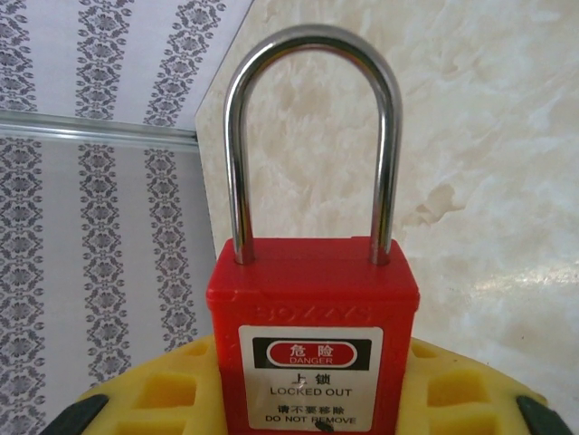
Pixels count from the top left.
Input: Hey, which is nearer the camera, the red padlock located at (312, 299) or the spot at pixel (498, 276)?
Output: The red padlock located at (312, 299), it seems.
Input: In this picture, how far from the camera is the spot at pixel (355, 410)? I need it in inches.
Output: Roughly 3.0 inches.
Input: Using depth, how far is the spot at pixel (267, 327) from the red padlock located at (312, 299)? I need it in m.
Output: It comes to 0.011 meters.
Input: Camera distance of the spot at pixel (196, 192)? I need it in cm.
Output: Depth: 85.7 centimeters.
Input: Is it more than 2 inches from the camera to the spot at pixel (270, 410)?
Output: yes
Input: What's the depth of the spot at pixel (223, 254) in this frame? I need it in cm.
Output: Depth: 7.9 centimeters.
